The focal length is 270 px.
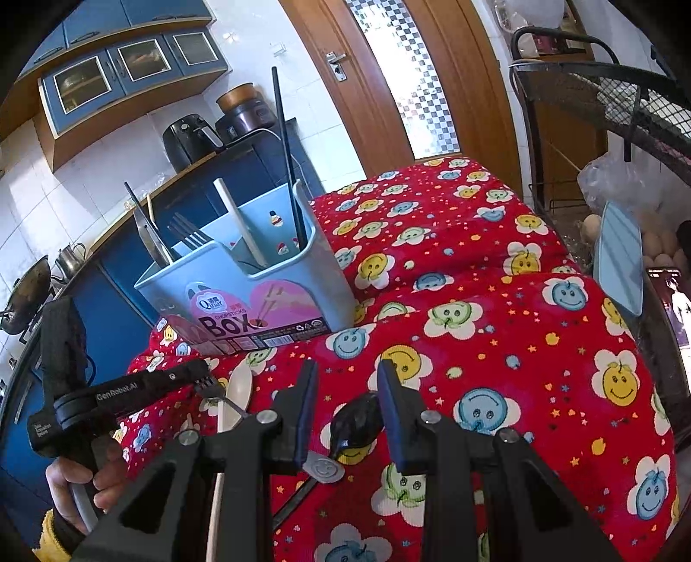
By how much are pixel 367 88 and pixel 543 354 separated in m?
1.385

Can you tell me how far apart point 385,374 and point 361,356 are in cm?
7.3

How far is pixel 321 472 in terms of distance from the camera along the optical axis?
115 millimetres

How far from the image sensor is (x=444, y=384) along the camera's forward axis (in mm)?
138

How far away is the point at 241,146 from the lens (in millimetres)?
953

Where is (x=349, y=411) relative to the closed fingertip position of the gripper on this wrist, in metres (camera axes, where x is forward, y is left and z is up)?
(0.018, 0.000, -0.029)

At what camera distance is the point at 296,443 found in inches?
2.80

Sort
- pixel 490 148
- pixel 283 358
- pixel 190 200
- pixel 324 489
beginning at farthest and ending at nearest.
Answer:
pixel 490 148 → pixel 190 200 → pixel 283 358 → pixel 324 489

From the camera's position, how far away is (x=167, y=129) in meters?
0.835

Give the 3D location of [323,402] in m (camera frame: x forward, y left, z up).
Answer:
(0.162, 0.015, -0.066)

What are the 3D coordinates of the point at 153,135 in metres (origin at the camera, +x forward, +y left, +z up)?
(0.945, 1.055, 0.901)

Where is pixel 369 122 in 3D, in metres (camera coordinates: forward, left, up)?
(1.137, -0.120, 0.912)

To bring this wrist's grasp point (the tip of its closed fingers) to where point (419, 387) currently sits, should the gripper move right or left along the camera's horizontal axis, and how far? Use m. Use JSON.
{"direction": "right", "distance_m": 0.041}

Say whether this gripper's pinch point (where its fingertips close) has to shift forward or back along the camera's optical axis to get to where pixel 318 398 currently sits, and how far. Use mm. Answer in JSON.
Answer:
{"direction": "forward", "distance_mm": 36}

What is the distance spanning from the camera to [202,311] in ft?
0.661

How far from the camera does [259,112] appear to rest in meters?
1.088

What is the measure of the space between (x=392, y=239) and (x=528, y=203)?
4.558 ft

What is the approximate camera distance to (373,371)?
0.164 meters

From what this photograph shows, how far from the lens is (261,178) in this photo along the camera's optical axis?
42.68 inches

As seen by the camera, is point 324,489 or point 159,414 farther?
point 159,414

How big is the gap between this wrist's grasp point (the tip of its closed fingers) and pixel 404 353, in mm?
50

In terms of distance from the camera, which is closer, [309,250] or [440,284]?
[309,250]

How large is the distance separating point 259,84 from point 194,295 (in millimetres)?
1581

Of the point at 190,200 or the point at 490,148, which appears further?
the point at 490,148

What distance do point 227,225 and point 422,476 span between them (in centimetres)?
23.8

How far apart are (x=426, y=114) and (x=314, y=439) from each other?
1.396 metres

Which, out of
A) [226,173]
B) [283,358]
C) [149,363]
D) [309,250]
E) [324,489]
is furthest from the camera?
[226,173]
